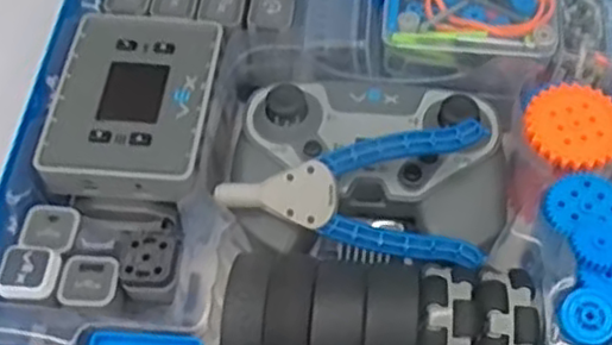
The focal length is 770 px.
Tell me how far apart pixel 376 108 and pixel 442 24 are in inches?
2.33

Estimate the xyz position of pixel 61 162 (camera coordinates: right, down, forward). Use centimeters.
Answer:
(-11.6, -0.4, 38.3)

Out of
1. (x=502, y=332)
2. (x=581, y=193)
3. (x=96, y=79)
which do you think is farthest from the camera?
(x=96, y=79)

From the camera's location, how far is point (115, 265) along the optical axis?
35.5 cm

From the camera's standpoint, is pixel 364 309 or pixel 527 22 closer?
pixel 364 309

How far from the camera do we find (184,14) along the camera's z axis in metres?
0.437

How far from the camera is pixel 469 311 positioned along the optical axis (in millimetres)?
332

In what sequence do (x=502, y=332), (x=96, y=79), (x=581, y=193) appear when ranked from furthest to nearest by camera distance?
(x=96, y=79) → (x=581, y=193) → (x=502, y=332)

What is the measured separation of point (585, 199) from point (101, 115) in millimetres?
241

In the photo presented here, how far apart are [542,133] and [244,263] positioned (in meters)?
0.162

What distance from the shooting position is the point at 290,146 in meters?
0.403

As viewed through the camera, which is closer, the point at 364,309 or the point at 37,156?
the point at 364,309

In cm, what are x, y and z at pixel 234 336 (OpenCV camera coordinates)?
(-3.1, 7.1, 33.6)

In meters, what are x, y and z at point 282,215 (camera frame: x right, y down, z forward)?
(-0.011, 0.021, 0.381)

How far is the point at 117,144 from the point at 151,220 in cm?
4.2

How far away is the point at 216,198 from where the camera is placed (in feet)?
1.260

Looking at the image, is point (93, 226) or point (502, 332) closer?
point (502, 332)

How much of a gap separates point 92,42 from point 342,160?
151 mm

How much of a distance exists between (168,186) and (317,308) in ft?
0.315

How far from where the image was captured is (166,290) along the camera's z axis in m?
0.350

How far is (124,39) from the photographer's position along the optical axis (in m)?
0.423

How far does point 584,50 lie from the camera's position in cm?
43.0

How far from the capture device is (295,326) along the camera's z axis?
1.099 feet
